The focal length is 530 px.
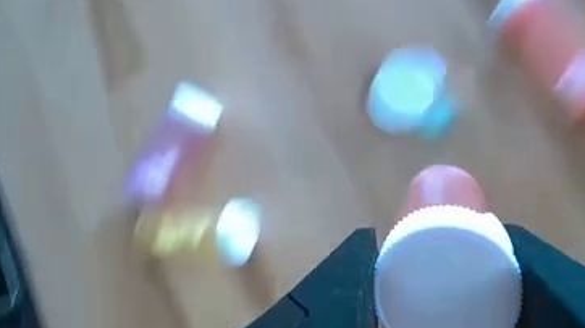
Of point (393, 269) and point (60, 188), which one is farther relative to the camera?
point (60, 188)

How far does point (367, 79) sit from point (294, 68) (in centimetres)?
4.3

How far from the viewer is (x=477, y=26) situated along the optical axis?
25.2cm

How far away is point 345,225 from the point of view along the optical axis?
274 millimetres

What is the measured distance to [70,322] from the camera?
1.130 feet

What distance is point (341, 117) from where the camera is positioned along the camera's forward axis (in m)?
0.280

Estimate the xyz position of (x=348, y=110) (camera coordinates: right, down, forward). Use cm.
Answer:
(3.0, -2.8, 27.8)

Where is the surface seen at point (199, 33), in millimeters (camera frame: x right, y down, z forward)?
(-53, -77, 322)

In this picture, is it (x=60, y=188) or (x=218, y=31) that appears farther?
(x=60, y=188)

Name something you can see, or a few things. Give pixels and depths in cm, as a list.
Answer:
- pink medicine bottle (446, 278): 8.5 cm

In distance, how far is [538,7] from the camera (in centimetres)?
23.2

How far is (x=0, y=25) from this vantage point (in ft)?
1.283

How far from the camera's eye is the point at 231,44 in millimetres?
312

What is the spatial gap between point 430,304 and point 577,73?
0.190m

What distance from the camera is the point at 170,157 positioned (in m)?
0.319

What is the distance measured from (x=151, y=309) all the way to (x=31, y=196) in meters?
0.113

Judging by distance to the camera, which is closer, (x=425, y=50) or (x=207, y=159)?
(x=425, y=50)

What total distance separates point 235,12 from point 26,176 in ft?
0.570
